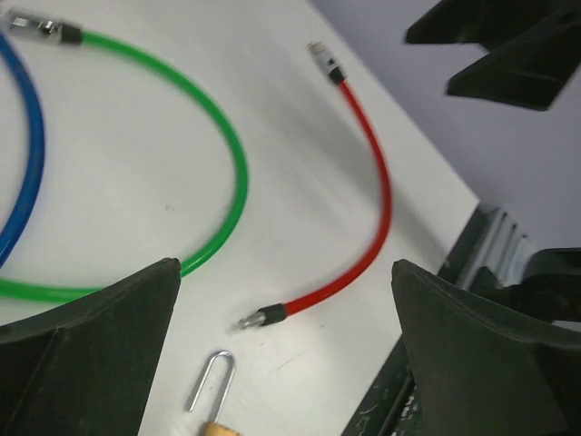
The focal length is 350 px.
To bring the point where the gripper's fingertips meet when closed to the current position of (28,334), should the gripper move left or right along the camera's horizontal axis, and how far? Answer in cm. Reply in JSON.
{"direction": "left", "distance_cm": 5.0}

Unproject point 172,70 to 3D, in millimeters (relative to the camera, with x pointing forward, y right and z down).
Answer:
(410, -140, -178)

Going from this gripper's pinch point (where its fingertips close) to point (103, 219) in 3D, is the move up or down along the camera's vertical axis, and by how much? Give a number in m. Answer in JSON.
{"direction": "up", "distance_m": 0.022}

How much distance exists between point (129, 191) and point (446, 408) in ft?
1.016

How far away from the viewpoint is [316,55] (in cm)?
61.4

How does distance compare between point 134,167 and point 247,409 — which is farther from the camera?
point 134,167

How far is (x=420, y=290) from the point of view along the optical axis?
0.389 ft

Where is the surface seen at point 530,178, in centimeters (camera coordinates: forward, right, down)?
(66.7, 45.5, -8.5)

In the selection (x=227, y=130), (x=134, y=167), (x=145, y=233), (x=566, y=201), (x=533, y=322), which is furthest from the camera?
(x=566, y=201)

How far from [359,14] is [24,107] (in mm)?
643

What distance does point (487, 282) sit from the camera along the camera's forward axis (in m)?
0.546

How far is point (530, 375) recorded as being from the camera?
6.5 centimetres

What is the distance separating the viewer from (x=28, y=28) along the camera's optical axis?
34.6 cm

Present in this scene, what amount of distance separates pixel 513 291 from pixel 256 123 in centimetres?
39.5

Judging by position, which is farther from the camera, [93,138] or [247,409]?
[93,138]

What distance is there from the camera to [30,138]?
296mm

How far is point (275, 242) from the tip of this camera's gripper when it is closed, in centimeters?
23.6

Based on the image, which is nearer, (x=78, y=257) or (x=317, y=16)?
(x=78, y=257)

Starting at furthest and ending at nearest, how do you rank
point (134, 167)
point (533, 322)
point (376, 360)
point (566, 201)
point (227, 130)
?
1. point (566, 201)
2. point (227, 130)
3. point (376, 360)
4. point (134, 167)
5. point (533, 322)

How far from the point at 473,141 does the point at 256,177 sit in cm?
50.4

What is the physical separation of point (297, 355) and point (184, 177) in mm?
210

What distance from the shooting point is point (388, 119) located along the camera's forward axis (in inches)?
25.65

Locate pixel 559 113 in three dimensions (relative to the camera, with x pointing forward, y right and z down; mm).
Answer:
(598, 458, -187)

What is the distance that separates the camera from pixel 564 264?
1.330ft

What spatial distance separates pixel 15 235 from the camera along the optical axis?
0.839 feet

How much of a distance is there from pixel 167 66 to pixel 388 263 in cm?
36.4

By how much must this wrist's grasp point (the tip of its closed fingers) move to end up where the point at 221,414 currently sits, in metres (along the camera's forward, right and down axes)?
(0.128, -0.052, 0.133)
